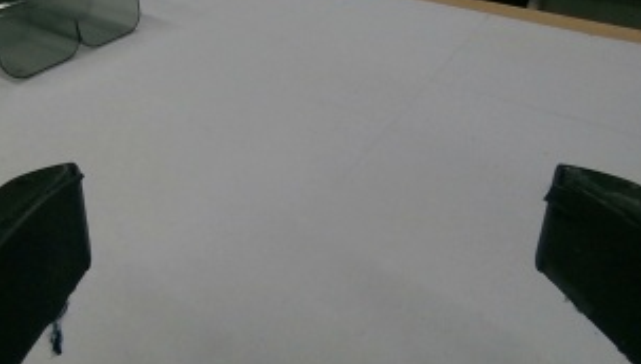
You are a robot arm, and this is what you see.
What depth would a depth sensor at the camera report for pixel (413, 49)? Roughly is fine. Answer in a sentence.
Its depth is about 35 cm.
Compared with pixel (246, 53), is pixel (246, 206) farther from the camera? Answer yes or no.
No.
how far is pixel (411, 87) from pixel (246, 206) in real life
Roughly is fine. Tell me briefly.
Roughly 15 cm in a straight line.
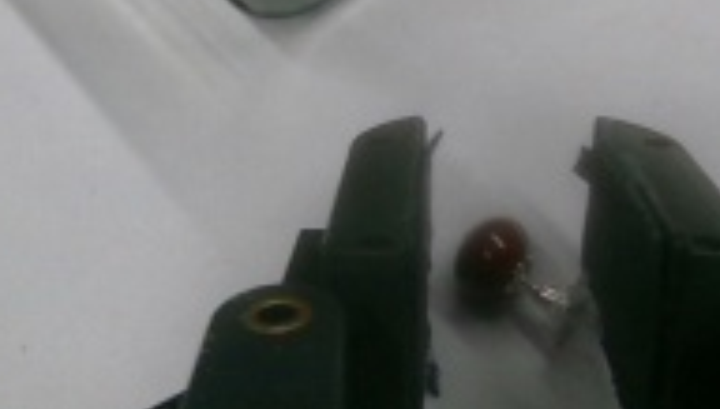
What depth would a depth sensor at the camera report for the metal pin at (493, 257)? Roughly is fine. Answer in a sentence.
Its depth is about 11 cm.
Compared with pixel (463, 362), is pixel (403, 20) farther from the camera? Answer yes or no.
Yes.
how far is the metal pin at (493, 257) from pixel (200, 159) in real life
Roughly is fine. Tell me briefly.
Roughly 5 cm in a straight line.
